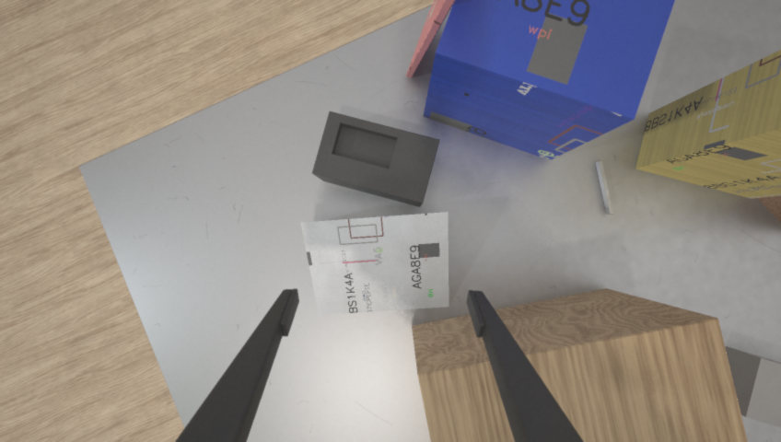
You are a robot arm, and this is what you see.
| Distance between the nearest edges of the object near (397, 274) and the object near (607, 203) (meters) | 0.10 |
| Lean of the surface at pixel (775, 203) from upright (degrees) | 0 |
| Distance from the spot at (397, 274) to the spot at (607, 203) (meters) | 0.14 |
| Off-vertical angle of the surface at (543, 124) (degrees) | 0 |
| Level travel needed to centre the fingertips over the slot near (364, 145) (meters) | 0.08 |
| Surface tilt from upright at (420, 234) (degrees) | 65 |
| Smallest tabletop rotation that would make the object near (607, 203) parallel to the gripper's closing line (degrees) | 79 |
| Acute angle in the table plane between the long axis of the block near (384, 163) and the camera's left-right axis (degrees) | 15 |
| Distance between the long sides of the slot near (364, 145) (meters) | 0.02 |
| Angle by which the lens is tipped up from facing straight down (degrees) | 3 |
